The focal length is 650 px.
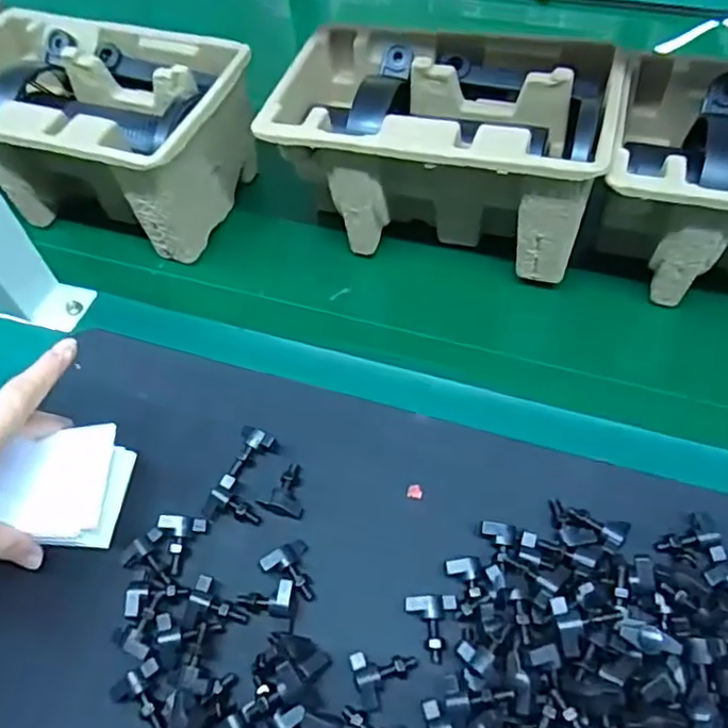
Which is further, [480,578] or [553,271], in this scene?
[553,271]

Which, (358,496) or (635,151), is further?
(635,151)

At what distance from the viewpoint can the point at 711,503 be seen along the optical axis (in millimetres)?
365

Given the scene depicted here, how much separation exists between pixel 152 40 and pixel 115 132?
0.122 metres

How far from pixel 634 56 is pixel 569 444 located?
0.265 meters

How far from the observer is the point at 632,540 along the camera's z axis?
35.6 cm

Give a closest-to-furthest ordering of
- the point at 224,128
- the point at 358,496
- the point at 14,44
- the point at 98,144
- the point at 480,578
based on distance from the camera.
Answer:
1. the point at 480,578
2. the point at 358,496
3. the point at 98,144
4. the point at 224,128
5. the point at 14,44

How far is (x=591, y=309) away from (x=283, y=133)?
0.279 metres

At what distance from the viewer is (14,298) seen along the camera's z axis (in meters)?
0.456

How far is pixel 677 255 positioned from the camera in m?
0.419

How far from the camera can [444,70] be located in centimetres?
45.4

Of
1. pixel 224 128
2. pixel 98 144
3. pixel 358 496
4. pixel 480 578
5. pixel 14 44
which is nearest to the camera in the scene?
pixel 480 578

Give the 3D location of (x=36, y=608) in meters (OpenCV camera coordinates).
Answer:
(-0.178, 0.133, 0.356)

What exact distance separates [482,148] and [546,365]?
0.225 m

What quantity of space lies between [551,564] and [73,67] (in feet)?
1.588

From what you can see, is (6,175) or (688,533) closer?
(688,533)

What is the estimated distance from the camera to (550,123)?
17.71 inches

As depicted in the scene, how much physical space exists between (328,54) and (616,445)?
0.353m

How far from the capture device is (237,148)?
0.515 meters

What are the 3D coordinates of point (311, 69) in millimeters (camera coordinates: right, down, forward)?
(-40, -222, 493)

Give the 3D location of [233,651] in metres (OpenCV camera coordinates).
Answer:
(-0.068, 0.151, 0.343)

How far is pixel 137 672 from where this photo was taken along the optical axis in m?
0.323

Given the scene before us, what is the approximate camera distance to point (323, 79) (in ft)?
1.652
